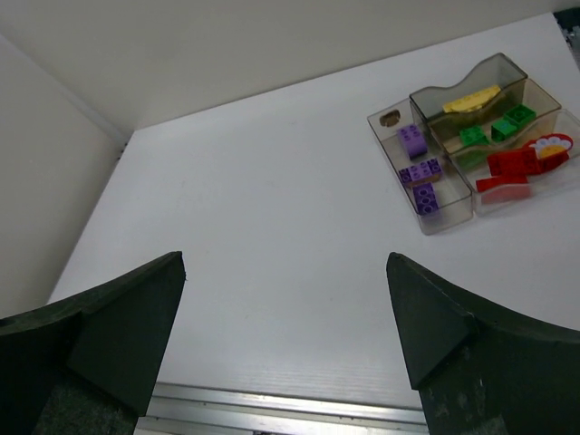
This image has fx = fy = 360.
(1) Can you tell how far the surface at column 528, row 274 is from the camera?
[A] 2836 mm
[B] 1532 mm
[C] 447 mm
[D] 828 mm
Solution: [C] 447 mm
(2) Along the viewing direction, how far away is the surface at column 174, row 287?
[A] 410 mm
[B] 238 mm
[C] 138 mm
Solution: [C] 138 mm
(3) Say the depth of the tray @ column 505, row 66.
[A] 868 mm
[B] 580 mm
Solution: [B] 580 mm
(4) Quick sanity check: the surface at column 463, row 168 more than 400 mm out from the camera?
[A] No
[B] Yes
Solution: [B] Yes
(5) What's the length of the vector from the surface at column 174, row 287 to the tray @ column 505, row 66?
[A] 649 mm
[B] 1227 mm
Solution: [A] 649 mm
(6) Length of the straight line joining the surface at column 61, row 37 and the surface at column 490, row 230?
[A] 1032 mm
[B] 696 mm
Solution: [A] 1032 mm
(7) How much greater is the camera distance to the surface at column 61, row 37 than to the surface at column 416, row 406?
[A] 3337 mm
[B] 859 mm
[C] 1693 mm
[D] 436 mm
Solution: [D] 436 mm
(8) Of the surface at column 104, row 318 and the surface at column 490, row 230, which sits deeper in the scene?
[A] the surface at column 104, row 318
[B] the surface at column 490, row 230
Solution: [B] the surface at column 490, row 230
